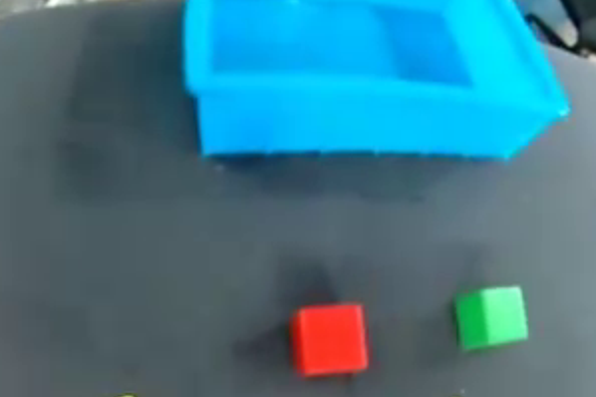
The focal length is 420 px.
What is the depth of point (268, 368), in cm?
20.9
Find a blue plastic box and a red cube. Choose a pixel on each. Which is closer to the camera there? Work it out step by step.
Blue plastic box: pixel (333, 36), depth ~ 28.7 cm
Red cube: pixel (327, 332), depth ~ 19.2 cm
Comparison: 19.2 < 28.7
Closer: red cube
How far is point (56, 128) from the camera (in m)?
0.231
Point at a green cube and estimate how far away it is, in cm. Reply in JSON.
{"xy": [493, 312], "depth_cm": 20.9}
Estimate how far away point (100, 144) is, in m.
0.233
